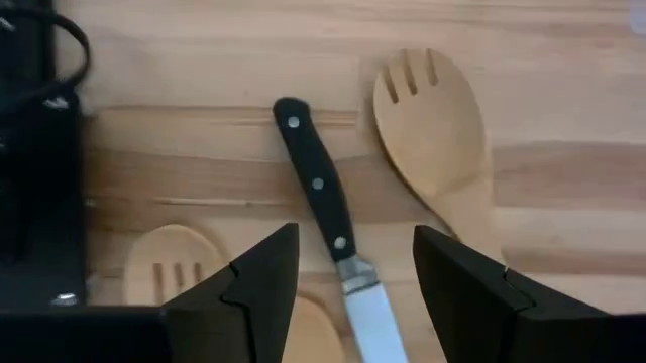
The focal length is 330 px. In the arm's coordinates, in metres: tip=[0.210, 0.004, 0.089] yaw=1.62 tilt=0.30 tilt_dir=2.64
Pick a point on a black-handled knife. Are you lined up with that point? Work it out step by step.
Black-handled knife: pixel (328, 227)
Going straight down, the gripper lands at: (319, 202)
Error right in the image ≈ 0.005 m
Error up in the image ≈ -0.016 m
Image right, in the arm's axes = (cos(yaw), sin(yaw)) = (cos(1.62), sin(1.62)) = (-0.049, 0.999)
Image up, in the arm's axes = (-sin(yaw), cos(yaw)) = (-0.999, -0.049)
Move = error right · image right + error up · image up = 0.005 · (-0.049, 0.999) + (-0.016) · (-0.999, -0.049) = (0.016, 0.006) m
New position = tip + move = (0.210, 0.004) + (0.016, 0.006) = (0.226, 0.010) m
Distance to move = √(0.016² + 0.006²) = 0.017 m
Lined up (within 0.02 m)? 0.017 < 0.02, so yes
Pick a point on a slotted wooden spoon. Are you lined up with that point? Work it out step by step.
Slotted wooden spoon: pixel (429, 136)
Going straight down, the gripper lands at: (319, 202)
Error right in the image ≈ 0.071 m
Error up in the image ≈ 0.040 m
Image right, in the arm's axes = (cos(yaw), sin(yaw)) = (cos(1.62), sin(1.62)) = (-0.049, 0.999)
Image up, in the arm's axes = (-sin(yaw), cos(yaw)) = (-0.999, -0.049)
Move = error right · image right + error up · image up = 0.071 · (-0.049, 0.999) + 0.040 · (-0.999, -0.049) = (-0.043, 0.069) m
New position = tip + move = (0.210, 0.004) + (-0.043, 0.069) = (0.167, 0.073) m
Distance to move = √((-0.043)² + 0.069²) = 0.081 m
Lined up (within 0.02 m)? 0.081 ≥ 0.02, so no
